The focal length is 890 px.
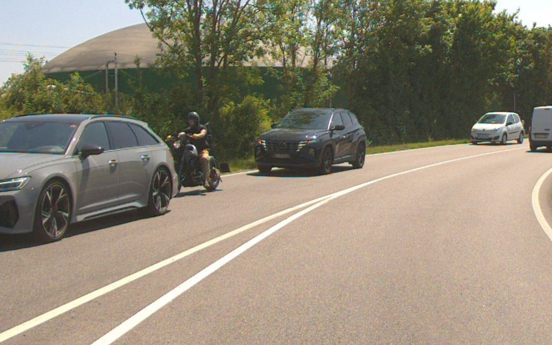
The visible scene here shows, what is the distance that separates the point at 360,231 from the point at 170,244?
2.57 metres

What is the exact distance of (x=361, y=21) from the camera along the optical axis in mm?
40070

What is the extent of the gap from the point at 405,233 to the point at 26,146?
17.6 ft

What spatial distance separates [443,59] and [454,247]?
35.4m

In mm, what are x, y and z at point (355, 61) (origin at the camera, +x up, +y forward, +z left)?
(4962, 41506, -3709)

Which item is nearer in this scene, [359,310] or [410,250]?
[359,310]

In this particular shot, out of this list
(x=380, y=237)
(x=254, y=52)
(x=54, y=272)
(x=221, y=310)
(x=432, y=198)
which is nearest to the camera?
(x=221, y=310)

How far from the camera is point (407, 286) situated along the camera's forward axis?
26.3 feet

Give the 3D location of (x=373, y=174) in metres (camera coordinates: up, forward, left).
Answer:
(-0.04, 22.30, -2.45)

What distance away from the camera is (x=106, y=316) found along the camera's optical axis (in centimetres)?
706

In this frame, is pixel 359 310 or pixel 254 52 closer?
pixel 359 310

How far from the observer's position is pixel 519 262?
9.35 m

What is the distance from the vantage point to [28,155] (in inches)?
446

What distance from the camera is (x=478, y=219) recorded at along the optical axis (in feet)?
42.7

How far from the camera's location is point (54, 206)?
1115 centimetres

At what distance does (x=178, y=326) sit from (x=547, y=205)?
966 cm

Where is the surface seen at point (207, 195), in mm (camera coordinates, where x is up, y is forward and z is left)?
(-406, 16901, 1254)

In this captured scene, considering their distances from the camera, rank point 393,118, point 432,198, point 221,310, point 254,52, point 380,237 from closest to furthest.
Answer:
1. point 221,310
2. point 380,237
3. point 432,198
4. point 254,52
5. point 393,118

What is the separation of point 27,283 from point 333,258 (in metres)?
3.09

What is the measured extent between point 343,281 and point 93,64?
49.3m

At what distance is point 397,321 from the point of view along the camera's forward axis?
679cm

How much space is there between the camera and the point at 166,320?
6.87 metres

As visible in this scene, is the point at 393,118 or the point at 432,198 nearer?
the point at 432,198
